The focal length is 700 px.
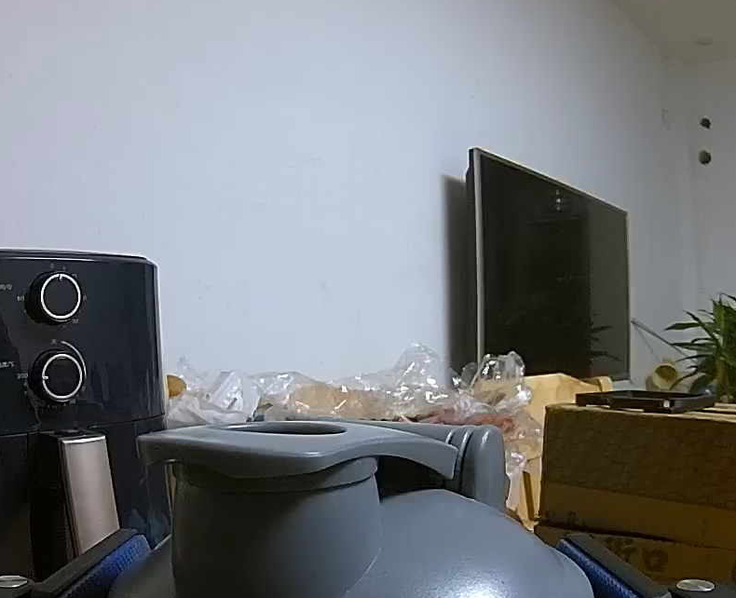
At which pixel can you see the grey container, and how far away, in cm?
(347, 597), 8.8 cm

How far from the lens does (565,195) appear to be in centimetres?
189.6

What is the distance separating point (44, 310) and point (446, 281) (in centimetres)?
124.4

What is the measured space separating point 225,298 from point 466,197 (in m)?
0.757

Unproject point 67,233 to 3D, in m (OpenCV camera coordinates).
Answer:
(-0.433, -0.104, 0.940)

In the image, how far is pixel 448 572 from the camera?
0.313 ft

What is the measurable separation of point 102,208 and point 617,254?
1673 mm

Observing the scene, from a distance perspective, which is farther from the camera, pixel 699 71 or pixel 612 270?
pixel 699 71

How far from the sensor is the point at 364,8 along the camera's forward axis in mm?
1446

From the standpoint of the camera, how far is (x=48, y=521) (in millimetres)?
434

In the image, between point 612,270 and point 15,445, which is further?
point 612,270

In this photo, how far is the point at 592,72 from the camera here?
232.4 cm

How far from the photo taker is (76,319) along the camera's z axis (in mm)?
480

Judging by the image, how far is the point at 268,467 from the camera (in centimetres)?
8.5

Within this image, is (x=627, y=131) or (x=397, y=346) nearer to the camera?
(x=397, y=346)

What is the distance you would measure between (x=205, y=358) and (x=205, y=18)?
0.596 metres

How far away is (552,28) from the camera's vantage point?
211.9 centimetres

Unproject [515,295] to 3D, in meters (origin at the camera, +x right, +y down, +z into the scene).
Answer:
(0.361, -0.012, 1.682)
